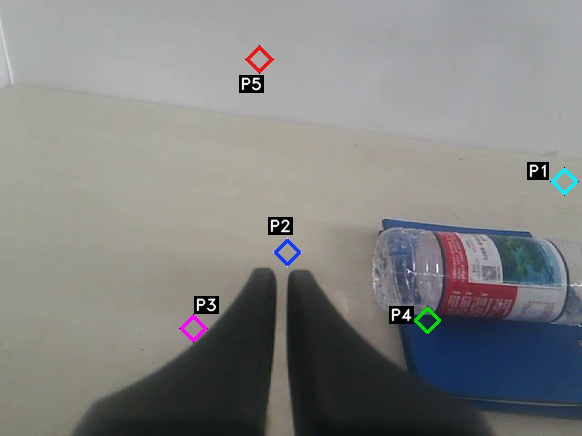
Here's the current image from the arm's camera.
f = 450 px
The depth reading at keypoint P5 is 0.632 meters.
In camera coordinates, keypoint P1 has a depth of 0.617 meters.
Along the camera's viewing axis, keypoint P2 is 0.425 meters out.
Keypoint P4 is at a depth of 0.346 meters.
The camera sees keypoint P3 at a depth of 0.337 meters.
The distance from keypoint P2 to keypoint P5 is 0.325 meters.
